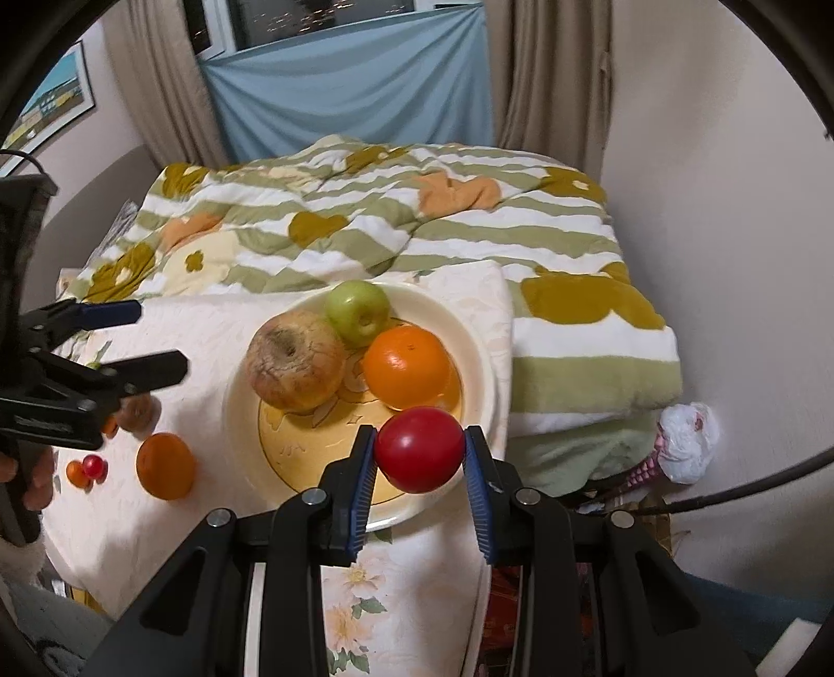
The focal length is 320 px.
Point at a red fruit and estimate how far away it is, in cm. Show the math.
Pixel: (421, 445)
Opposite edges: (386, 476), (456, 419)
Size in the image = sqrt((456 - 386)^2 + (476 - 419)^2) = 90 px
True size ≈ 3.2 cm
Depth = focal length * true size / size in the image = 320 * 3.2 / 90 = 11.4 cm
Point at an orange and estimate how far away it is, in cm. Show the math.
Pixel: (406, 365)
Opposite edges: (364, 378), (448, 357)
Size in the image = sqrt((448 - 364)^2 + (378 - 357)^2) = 87 px
True size ≈ 5.7 cm
Depth = focal length * true size / size in the image = 320 * 5.7 / 87 = 21.0 cm
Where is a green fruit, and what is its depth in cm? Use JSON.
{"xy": [357, 309], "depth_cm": 23.3}
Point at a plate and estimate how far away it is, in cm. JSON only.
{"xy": [253, 424], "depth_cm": 22.3}
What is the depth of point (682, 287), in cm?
53.3
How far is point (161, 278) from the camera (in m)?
0.676
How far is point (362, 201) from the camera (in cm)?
75.8
